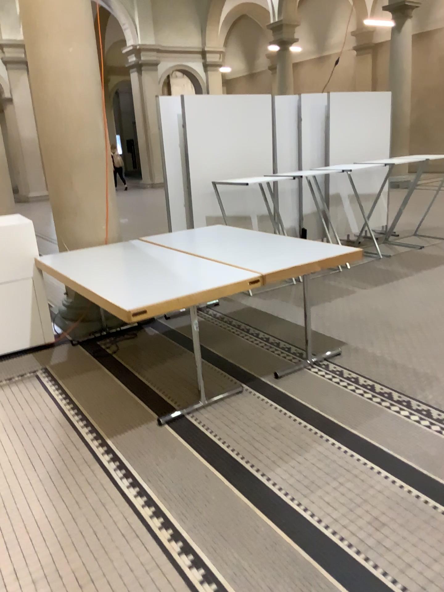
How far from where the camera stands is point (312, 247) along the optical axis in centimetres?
348

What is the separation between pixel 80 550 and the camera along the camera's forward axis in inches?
74.1

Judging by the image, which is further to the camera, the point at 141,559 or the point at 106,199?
the point at 106,199

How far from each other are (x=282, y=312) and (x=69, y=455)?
2.27 meters

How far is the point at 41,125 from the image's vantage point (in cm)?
376

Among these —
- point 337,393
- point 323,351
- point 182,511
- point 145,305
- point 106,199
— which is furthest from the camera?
point 106,199

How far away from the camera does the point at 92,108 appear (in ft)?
12.3

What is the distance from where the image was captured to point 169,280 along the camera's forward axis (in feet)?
9.14

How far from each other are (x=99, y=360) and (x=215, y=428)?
1287mm

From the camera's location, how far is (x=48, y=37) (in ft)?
11.7

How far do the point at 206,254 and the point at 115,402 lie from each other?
1.13 m

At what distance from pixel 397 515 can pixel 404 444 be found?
50 centimetres

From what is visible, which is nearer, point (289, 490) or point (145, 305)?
point (289, 490)

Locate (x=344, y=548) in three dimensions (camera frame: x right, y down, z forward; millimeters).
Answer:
(455, 952, 1793)

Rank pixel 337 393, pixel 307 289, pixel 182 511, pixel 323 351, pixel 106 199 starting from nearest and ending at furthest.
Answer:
1. pixel 182 511
2. pixel 337 393
3. pixel 323 351
4. pixel 106 199
5. pixel 307 289

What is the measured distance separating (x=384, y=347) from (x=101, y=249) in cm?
220

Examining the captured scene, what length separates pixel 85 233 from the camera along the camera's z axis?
13.1ft

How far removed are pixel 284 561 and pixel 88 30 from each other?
364 centimetres

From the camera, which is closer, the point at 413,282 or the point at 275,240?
the point at 275,240

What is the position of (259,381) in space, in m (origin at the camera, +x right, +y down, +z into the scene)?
(0.24, 0.58, 3.07)

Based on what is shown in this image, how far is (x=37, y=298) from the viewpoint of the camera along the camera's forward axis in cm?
380

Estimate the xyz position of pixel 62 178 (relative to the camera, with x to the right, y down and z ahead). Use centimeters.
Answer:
(-126, -89, 388)

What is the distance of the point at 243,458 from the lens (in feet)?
7.75
